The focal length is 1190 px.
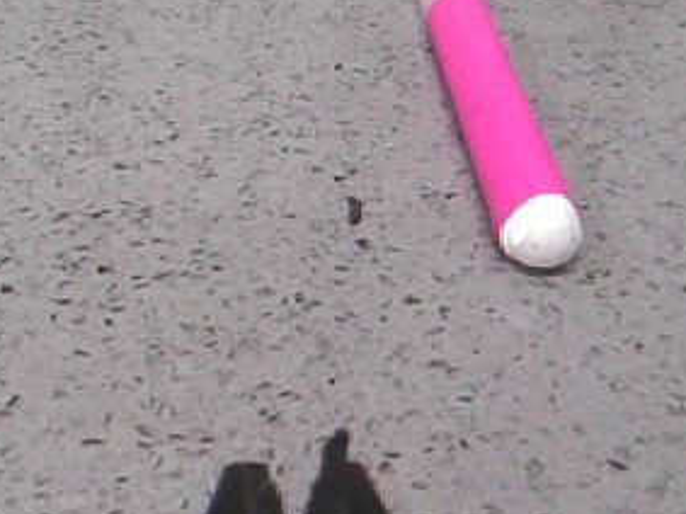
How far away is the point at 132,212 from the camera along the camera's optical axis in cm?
22.8

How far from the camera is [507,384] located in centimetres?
20.0

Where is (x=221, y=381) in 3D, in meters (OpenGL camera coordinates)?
(-0.020, -0.020, -0.194)

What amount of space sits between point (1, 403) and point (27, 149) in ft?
0.240

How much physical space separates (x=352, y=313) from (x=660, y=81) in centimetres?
12.1

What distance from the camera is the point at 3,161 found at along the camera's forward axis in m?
0.239

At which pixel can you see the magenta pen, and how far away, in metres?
(490, 100), 0.248 metres

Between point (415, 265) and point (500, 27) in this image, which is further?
point (500, 27)

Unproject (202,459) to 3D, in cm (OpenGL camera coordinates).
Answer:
(-2.1, -3.0, -18.1)

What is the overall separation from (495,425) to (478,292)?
0.033 m

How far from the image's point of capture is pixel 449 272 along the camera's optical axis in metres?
0.222

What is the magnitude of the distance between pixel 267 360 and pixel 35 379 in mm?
38

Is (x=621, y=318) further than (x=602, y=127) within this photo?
No

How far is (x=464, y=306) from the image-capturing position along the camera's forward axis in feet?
0.705

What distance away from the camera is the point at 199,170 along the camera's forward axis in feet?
0.793

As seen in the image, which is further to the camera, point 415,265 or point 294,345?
point 415,265

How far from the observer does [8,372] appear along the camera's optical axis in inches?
7.54

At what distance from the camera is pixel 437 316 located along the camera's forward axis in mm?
212
